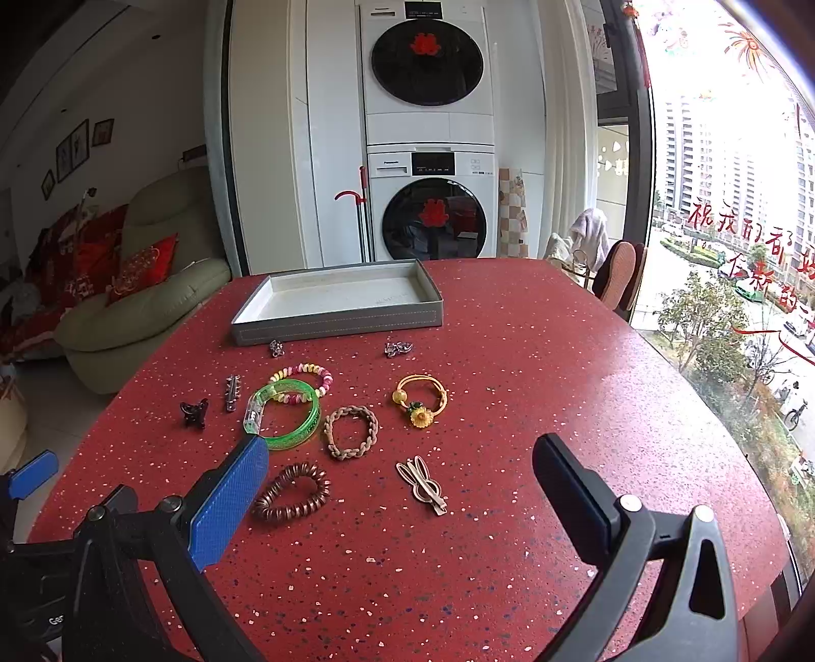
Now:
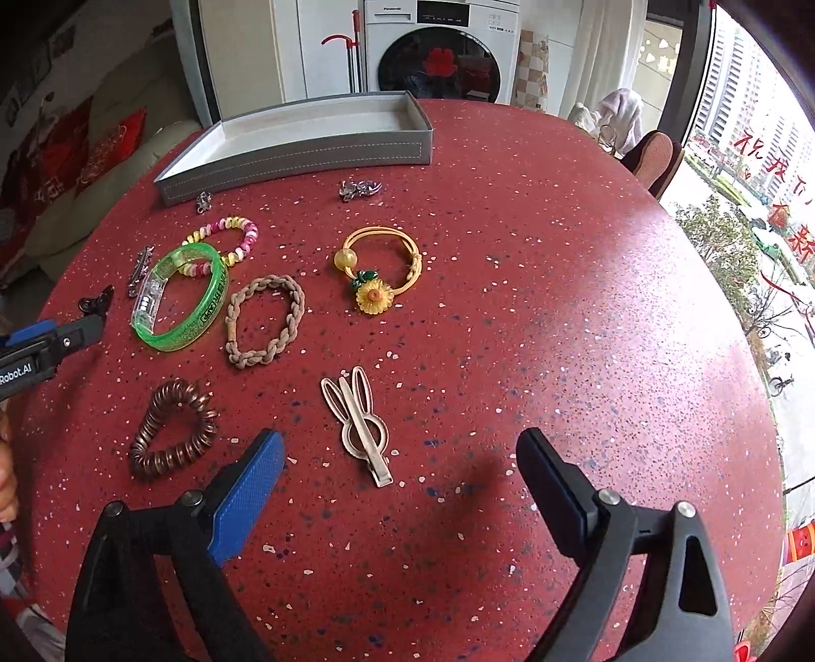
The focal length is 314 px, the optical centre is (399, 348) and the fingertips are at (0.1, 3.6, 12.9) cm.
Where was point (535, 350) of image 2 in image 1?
[521, 437]
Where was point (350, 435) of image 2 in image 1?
[418, 491]
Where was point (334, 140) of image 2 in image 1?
[375, 311]
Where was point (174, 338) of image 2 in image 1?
[285, 441]
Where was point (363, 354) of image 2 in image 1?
[419, 449]
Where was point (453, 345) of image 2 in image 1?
[471, 440]
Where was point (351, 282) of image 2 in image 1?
[405, 409]
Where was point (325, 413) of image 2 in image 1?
[401, 481]
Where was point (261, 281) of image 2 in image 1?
[345, 409]
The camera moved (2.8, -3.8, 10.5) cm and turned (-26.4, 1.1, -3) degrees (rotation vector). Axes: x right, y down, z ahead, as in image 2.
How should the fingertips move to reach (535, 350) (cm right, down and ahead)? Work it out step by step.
Match in image 1: (521, 437)
Lens distortion: too large to triangulate
Estimated depth: about 15.4 cm
Right of the camera: about 7.1 cm
Down from the camera: about 0.1 cm
Offset = (right, down, depth) - fingertips = (7.1, 0.1, 15.4) - (0.1, 3.6, 12.9) = (7.0, -3.5, 2.5) cm
Would closing now pinch that exact spot? no
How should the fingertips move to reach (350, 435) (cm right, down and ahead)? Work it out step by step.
Match in image 1: (418, 491)
Lens distortion: too large to triangulate
Estimated depth: about 13.1 cm
Right of the camera: about -2.1 cm
Down from the camera: about 3.8 cm
Offset = (right, down, depth) - fingertips = (-2.1, 3.8, 13.1) - (0.1, 3.6, 12.9) = (-2.2, 0.2, 0.2) cm
Would closing now pinch that exact spot? maybe
